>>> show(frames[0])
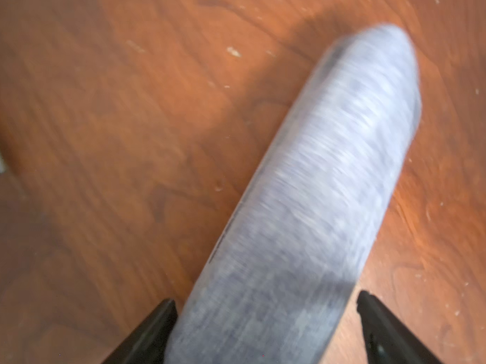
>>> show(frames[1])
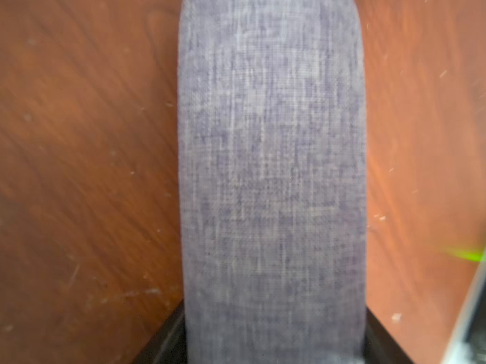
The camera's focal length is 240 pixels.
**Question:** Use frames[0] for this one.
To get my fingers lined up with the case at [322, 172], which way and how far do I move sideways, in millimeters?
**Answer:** Close to 19mm to the right.

